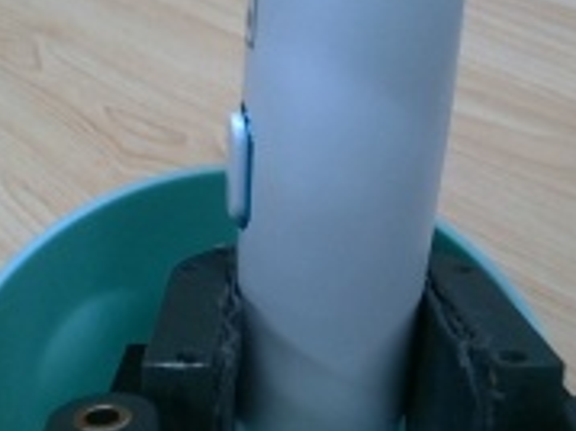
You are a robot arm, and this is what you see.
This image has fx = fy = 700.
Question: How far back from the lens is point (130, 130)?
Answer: Maybe 10.3 in.

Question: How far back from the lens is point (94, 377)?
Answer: Maybe 4.2 in.

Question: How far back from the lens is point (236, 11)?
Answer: Maybe 12.1 in.

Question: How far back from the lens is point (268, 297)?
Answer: Maybe 3.4 in.

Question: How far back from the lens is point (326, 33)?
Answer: Maybe 2.9 in.

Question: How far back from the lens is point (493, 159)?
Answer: Maybe 10.2 in.

